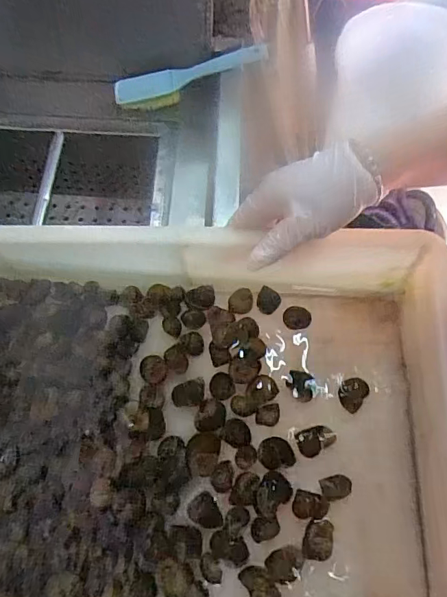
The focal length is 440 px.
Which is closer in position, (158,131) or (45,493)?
(45,493)

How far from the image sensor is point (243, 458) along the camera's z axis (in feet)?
1.207

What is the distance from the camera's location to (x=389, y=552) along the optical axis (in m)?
0.339

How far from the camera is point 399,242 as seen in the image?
1.187ft

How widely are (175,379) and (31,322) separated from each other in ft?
0.498

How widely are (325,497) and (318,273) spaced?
0.189 meters

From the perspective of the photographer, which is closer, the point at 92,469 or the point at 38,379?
the point at 92,469

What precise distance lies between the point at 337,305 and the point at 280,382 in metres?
0.095

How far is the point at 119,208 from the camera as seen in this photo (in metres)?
0.777

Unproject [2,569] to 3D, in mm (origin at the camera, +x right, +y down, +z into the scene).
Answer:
(-161, 197, 323)

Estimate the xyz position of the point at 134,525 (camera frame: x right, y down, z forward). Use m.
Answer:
(-0.067, 0.171, 0.336)

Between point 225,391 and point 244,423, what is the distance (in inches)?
1.25

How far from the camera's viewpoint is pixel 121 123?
663 millimetres

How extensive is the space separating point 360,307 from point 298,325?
0.064m

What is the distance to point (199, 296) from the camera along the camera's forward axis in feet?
1.402

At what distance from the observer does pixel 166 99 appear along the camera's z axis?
2.150 feet

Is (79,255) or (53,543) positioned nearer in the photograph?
(53,543)

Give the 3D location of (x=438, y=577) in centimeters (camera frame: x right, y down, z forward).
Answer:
(15.9, 20.6, 32.8)

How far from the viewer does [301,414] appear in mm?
389

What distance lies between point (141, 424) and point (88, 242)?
0.163 meters

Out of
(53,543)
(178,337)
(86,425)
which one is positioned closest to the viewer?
(53,543)

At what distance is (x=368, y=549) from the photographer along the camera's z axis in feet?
1.116

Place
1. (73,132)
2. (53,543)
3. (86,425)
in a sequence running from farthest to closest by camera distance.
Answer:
(73,132), (86,425), (53,543)
